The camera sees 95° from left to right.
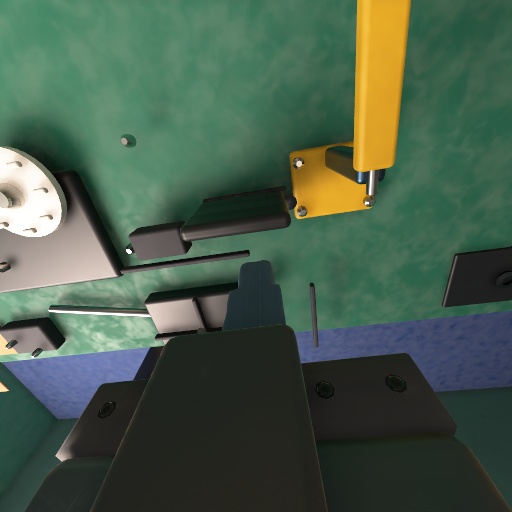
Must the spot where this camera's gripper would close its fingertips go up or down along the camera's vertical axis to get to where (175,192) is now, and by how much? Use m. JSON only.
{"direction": "up", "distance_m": 0.117}

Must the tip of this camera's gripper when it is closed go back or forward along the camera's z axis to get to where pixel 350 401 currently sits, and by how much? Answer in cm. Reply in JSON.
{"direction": "back", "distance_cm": 10.0}

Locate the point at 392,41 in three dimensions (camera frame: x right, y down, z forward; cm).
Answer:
(9.6, -15.0, 16.3)

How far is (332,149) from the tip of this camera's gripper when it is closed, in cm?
22.2

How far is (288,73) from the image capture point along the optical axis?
0.300 m

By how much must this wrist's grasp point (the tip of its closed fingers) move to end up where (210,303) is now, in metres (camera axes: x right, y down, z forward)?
(-0.086, 0.073, 0.276)

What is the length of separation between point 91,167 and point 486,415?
2502 millimetres

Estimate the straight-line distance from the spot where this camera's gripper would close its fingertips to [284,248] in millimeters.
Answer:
265

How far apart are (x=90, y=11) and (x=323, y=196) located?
36.7cm

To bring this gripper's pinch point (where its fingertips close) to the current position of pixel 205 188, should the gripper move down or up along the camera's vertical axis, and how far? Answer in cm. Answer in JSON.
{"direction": "up", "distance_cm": 12.3}

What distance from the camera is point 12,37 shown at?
290 mm

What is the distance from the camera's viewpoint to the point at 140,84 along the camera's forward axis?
1.015 feet

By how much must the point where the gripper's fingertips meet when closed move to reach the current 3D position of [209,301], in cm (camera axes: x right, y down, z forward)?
(-8.8, 6.9, 27.4)

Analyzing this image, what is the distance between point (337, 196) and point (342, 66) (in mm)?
161

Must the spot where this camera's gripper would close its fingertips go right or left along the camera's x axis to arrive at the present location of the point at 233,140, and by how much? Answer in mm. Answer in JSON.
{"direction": "left", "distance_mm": 34}

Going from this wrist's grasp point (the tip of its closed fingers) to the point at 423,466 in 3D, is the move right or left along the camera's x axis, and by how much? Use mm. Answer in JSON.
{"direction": "right", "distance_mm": 30}

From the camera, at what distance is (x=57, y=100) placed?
32.0 cm

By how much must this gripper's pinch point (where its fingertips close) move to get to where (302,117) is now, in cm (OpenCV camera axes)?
(6.2, -20.7, 16.5)

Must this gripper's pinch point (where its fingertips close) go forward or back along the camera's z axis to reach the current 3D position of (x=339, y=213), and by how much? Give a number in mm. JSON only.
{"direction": "forward", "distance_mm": 227}

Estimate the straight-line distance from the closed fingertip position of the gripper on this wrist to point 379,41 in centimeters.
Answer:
18.6
